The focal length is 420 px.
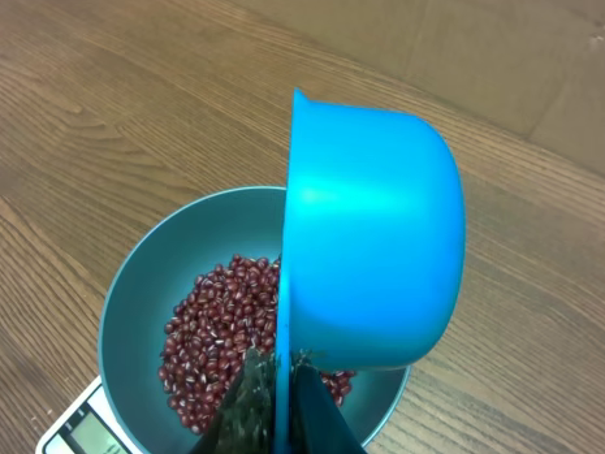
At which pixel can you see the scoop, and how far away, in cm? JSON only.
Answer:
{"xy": [376, 238], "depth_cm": 9.3}

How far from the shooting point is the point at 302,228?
3.58 inches

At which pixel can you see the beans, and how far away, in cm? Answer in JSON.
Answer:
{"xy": [216, 332], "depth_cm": 26.5}

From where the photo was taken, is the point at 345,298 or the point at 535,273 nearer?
the point at 345,298

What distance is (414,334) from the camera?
0.326 feet

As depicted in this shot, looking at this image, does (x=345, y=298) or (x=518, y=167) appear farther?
(x=518, y=167)

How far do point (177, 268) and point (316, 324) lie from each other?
20.3cm

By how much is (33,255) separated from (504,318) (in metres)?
0.393

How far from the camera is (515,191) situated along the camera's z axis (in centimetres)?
40.1

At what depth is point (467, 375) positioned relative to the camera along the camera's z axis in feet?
1.020

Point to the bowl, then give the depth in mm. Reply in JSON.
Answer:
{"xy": [122, 331], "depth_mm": 236}

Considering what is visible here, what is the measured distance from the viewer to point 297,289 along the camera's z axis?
3.65 inches

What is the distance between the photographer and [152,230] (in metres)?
0.249

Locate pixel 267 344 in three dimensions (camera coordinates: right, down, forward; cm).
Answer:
(-2.2, 7.1, 25.7)

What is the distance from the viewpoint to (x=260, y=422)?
6.3 cm

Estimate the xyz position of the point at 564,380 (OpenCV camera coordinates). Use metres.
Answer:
(0.189, 0.111, 0.310)

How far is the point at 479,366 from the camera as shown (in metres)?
0.314

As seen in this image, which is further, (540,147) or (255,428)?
(540,147)

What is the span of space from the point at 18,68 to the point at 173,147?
24.2 cm

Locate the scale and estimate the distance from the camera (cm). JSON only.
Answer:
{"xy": [83, 432], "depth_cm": 26.8}

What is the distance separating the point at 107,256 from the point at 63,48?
31.7 centimetres
